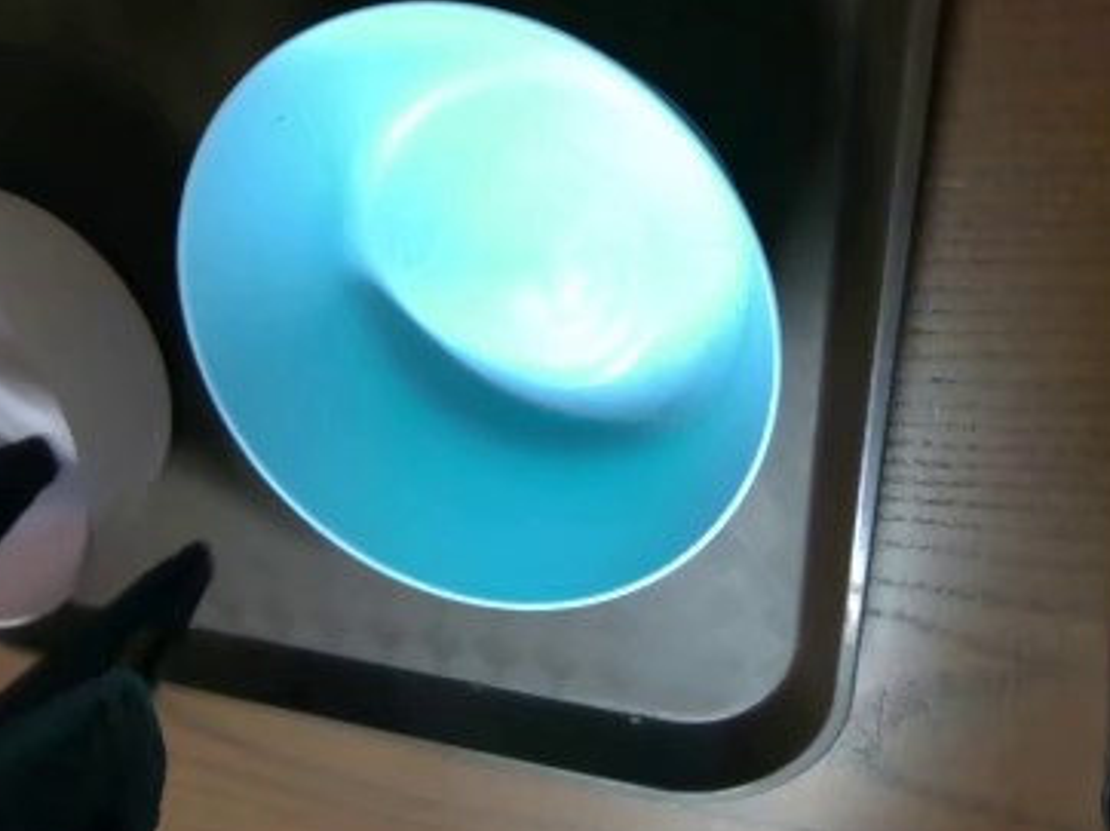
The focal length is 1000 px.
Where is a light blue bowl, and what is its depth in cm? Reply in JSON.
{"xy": [519, 504], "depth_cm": 22.8}
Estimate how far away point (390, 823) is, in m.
0.330
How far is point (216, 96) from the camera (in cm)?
22.9
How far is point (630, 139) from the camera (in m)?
0.204
